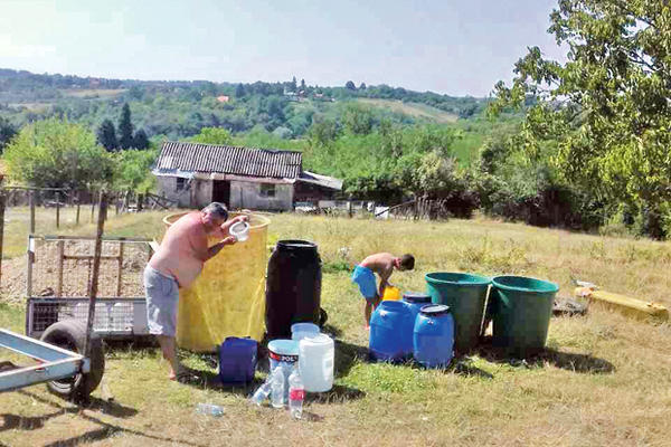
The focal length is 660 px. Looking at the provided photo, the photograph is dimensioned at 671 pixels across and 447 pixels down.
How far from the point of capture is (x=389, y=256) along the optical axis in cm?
826

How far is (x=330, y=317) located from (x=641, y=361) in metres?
3.85

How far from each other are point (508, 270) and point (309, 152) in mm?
51586

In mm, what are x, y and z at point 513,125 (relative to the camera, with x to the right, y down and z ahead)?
(14069, -7718, 52188)

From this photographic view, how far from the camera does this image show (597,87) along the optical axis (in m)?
11.1

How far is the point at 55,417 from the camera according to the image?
17.2ft

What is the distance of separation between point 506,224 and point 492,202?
349 centimetres

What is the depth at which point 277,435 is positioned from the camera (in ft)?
17.1

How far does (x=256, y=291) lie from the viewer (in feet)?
23.7

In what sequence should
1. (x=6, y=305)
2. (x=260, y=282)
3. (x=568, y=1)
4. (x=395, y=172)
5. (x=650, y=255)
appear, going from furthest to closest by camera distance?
(x=395, y=172) > (x=650, y=255) > (x=568, y=1) > (x=6, y=305) > (x=260, y=282)

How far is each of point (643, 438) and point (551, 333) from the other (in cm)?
314

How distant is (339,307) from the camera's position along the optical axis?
958 cm

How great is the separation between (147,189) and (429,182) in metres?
24.9

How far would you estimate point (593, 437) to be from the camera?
5.39 m

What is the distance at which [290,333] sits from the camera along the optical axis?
7.50 m

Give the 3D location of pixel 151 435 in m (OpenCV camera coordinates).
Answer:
(-1.40, 1.62, 5.04)

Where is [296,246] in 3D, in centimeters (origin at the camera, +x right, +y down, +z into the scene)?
(-43, 25, 733)

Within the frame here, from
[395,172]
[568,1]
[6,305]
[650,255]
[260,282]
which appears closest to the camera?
[260,282]

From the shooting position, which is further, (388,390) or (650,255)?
(650,255)

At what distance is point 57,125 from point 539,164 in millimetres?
39655

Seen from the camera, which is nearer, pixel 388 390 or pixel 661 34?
pixel 388 390

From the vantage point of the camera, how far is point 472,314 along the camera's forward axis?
24.5ft

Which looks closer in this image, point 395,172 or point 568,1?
point 568,1
